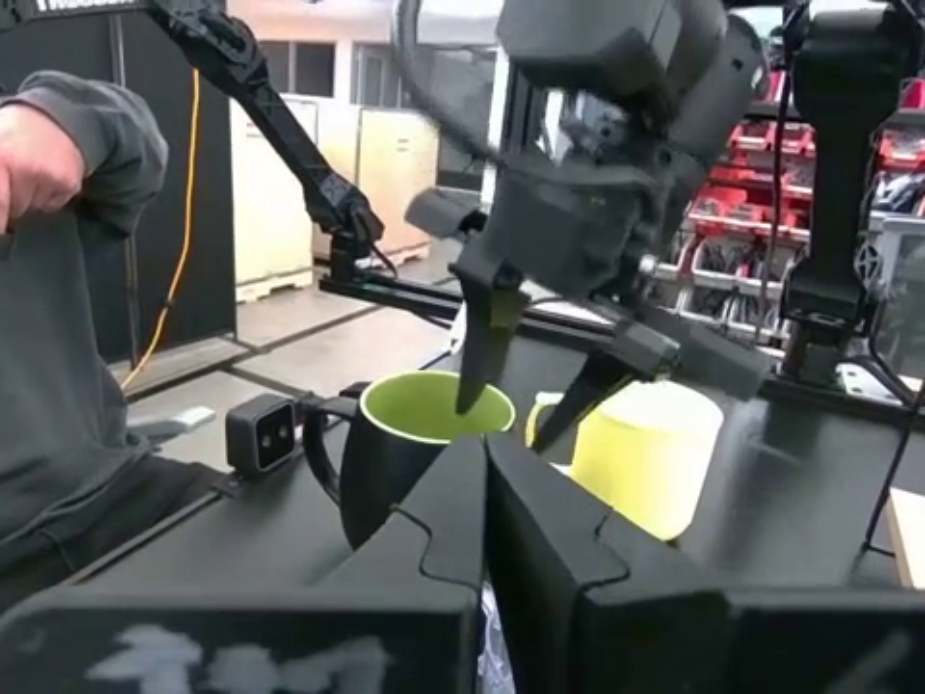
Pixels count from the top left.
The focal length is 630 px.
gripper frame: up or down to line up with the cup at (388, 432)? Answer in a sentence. For pointing at the cup at (388, 432), the required vertical shift in gripper coordinates is down.
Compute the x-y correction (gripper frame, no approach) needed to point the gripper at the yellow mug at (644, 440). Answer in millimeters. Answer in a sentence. To line the gripper up with the yellow mug at (644, 440) in its own frame, it should move 123 millimeters right and 127 millimeters down.
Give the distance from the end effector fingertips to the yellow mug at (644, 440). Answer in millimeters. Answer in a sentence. Right now, the yellow mug at (644, 440) is 294 millimeters from the gripper tips.
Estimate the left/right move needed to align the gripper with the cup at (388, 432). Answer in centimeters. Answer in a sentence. I need to move sideways to line up with the cup at (388, 432), and the move is 2.7 centimeters left.
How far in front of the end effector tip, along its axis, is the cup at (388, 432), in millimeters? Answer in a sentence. Ignoring sideways offset, the cup at (388, 432) is ahead of the fingertips along the tool axis by 178 millimeters.
